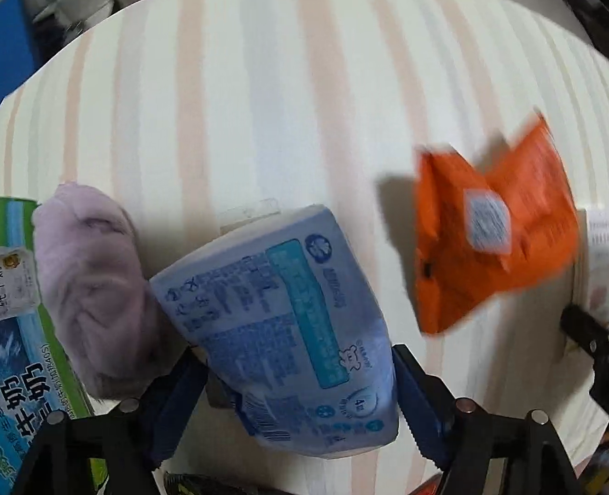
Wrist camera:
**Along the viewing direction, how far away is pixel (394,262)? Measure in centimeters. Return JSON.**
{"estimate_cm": 13.2}

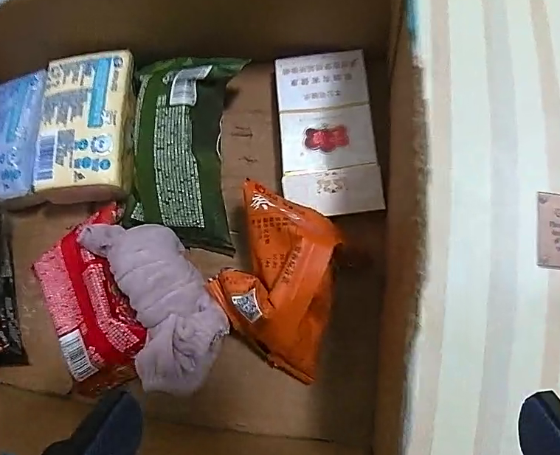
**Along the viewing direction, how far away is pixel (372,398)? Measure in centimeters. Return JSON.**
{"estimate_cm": 21.1}

